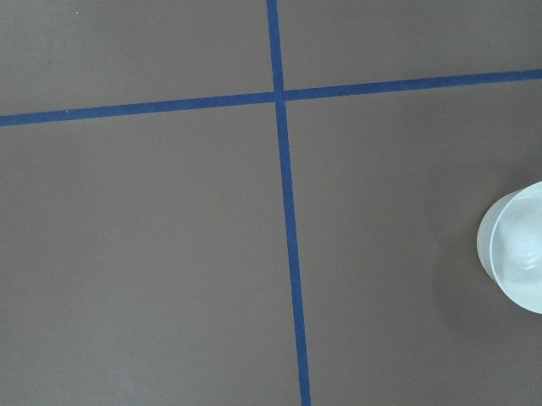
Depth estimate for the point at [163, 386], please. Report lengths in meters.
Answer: 0.395 m
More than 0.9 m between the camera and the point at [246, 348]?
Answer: no
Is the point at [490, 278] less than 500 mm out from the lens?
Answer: yes
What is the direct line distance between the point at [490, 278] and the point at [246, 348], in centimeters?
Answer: 25.1 cm
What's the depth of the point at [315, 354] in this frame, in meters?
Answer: 0.393 m
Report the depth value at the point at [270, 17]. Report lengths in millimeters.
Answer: 373 mm
